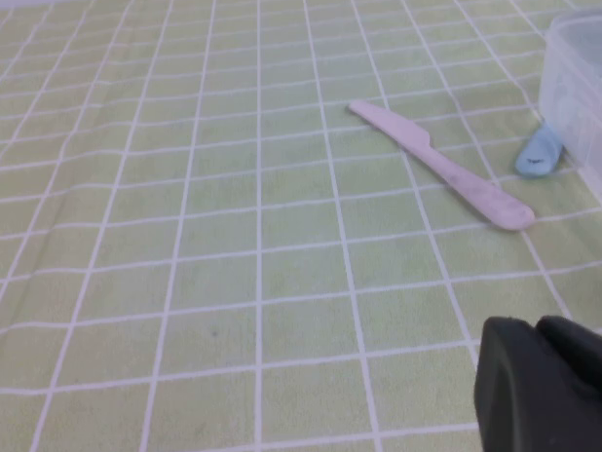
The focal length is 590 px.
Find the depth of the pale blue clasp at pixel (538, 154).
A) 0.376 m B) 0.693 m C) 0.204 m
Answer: A
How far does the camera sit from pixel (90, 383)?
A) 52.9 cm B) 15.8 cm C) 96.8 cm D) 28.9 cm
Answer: D
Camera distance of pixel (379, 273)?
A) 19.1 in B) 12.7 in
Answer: B
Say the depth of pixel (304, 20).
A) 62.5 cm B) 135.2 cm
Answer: A
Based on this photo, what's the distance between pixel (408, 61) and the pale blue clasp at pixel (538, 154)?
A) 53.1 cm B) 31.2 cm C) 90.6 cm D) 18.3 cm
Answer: D
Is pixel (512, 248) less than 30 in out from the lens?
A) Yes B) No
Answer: A
